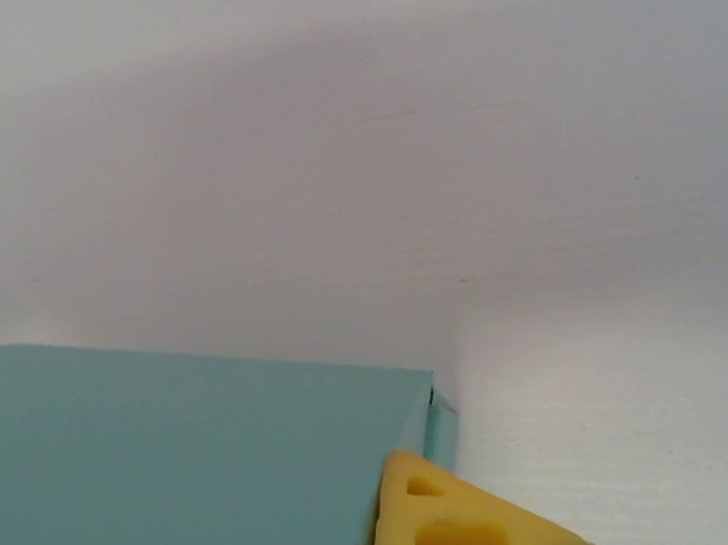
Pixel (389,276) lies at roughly 8.1 inches from the camera.
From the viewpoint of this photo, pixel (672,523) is 6.5 inches away.
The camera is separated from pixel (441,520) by 2.8 inches.
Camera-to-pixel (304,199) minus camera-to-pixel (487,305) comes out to 1.2 inches.
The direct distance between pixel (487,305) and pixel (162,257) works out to 5.3 inches.
